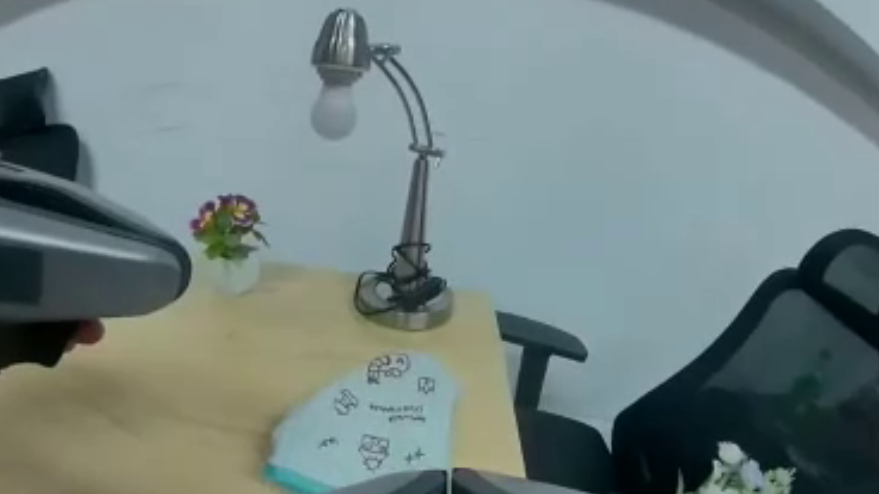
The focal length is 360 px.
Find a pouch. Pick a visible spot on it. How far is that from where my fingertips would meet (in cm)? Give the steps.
Where the fingertips would meet: at (428, 463), depth ≈ 10.7 cm
Pouch: at (361, 421), depth ≈ 29.0 cm
Ahead = object depth − fingertip depth = 29.0 − 10.7 = 18.3 cm
Right of the fingertips ≈ -6.8 cm
Down from the fingertips ≈ 5.4 cm
Straight-line distance = √(ahead² + right² + down²) = √(18.3² + (-6.8)² + 5.4²) = 20.3 cm
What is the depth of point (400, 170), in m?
0.75
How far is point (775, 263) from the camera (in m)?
0.89
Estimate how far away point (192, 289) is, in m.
0.51
